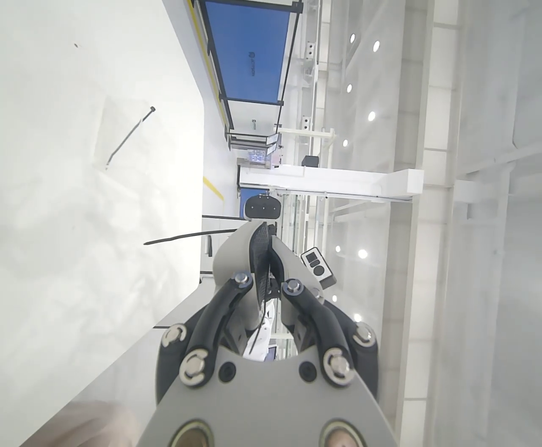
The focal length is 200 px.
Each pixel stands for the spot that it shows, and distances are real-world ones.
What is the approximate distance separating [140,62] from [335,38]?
636.6cm

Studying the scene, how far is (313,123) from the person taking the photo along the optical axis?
15.609ft

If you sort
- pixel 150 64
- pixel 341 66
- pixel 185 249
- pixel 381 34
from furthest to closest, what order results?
pixel 341 66
pixel 381 34
pixel 185 249
pixel 150 64

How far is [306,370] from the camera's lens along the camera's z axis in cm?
6.3

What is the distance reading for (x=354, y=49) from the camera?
4356 mm

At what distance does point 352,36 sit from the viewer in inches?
170.63

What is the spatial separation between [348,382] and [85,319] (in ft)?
0.92

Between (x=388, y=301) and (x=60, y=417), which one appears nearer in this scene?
(x=60, y=417)

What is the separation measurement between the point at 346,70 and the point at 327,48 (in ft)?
2.31

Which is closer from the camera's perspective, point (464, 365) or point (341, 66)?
point (464, 365)

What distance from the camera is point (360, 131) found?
4252 millimetres

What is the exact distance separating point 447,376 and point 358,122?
16.386 ft

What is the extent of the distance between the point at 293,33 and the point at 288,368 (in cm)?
276.1

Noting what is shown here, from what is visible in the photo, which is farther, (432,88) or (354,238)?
(354,238)

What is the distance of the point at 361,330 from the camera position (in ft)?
0.24

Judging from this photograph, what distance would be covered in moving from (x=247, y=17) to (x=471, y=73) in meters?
3.34

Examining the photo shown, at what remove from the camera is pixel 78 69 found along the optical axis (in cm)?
18.6

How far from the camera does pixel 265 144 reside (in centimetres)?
366.3

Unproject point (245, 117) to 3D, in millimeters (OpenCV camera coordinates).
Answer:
(-373, -1970, 3123)

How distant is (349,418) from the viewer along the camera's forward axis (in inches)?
2.00

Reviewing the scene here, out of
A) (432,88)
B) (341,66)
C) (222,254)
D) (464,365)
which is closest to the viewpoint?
(222,254)

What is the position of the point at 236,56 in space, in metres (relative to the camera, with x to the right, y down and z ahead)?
(-0.361, -2.021, 2.121)

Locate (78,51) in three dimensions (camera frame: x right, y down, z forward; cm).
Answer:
(-19.1, -18.5, 18.3)
